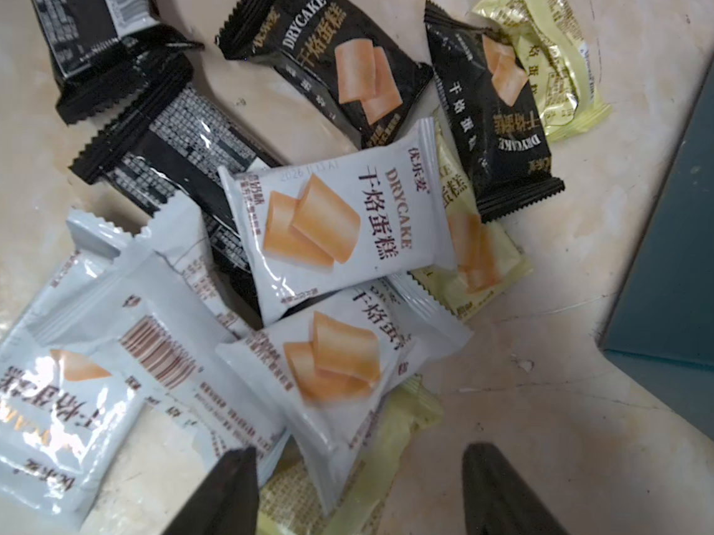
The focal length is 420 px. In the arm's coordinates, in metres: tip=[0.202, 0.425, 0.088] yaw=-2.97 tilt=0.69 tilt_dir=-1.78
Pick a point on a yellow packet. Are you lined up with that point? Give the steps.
Yellow packet: pixel (321, 528)
Going straight down, the gripper lands at: (329, 447)
Gap right in the image ≈ 0.004 m
Gap up in the image ≈ -0.030 m
Image right, in the arm's axes = (cos(yaw), sin(yaw)) = (cos(-2.97), sin(-2.97)) = (-0.985, -0.171)
Image up, in the arm's axes = (-sin(yaw), cos(yaw)) = (0.171, -0.985)
Move = gap right · image right + gap up · image up = 0.004 · (-0.985, -0.171) + (-0.030) · (0.171, -0.985) = (-0.009, 0.029) m
Target = tip + move = (0.202, 0.425) + (-0.009, 0.029) = (0.193, 0.454) m
Length of the move = √((-0.009)² + 0.029²) = 0.030 m
Lined up (within 0.02 m)? 0.030 ≥ 0.02, so no
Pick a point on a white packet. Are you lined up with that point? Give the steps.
White packet: pixel (321, 380)
Going straight down, the gripper lands at: (329, 447)
Gap right in the image ≈ -0.001 m
Gap up in the image ≈ 0.017 m
Image right, in the arm's axes = (cos(yaw), sin(yaw)) = (cos(-2.97), sin(-2.97)) = (-0.985, -0.171)
Image up, in the arm's axes = (-sin(yaw), cos(yaw)) = (0.171, -0.985)
Move = gap right · image right + gap up · image up = -0.001 · (-0.985, -0.171) + 0.017 · (0.171, -0.985) = (0.004, -0.017) m
Target = tip + move = (0.202, 0.425) + (0.004, -0.017) = (0.206, 0.408) m
Length of the move = √(0.004² + (-0.017)²) = 0.017 m
Lined up (within 0.02 m)? 0.017 < 0.02, so yes
